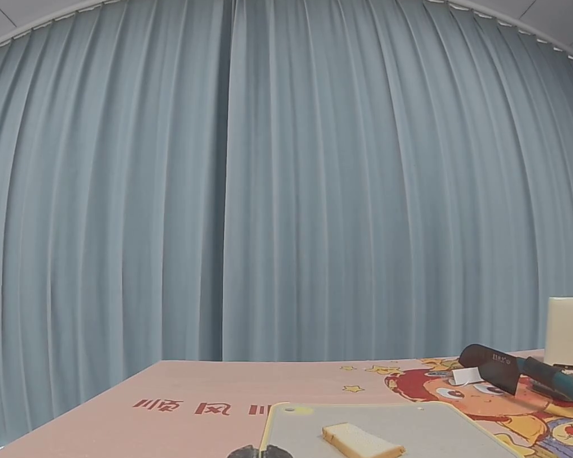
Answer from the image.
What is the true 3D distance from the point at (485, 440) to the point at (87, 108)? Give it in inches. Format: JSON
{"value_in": 75.6}
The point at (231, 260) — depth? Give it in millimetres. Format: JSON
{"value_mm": 1182}
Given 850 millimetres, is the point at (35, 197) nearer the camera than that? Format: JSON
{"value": false}
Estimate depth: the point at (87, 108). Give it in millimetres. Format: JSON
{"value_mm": 1366}
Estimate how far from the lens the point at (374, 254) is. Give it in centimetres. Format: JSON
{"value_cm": 125.3}
